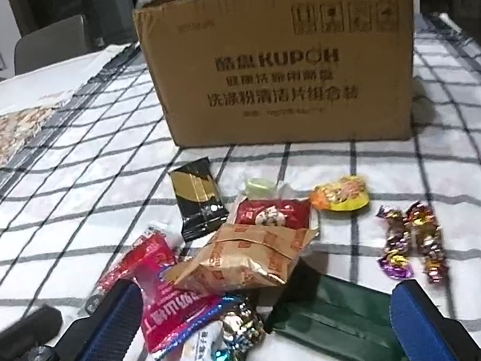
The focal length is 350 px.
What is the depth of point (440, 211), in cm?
24.3
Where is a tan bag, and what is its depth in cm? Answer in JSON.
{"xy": [250, 258], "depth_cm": 18.3}
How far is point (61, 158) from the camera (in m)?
0.403
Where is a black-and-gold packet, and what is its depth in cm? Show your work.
Location: (199, 201)
Opposite edges: (178, 206), (219, 191)
Span in the image = sqrt((219 - 178)**2 + (206 - 191)**2) = 44 px
Actual span ~ 3.6 cm
Depth = focal length * actual span / span in the image = 350 * 3.6 / 44 = 28.6 cm
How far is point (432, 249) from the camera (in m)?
0.201
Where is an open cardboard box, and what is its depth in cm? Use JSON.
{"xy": [279, 58], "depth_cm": 27.5}
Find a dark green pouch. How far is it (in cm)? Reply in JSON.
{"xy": [342, 332], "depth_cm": 17.9}
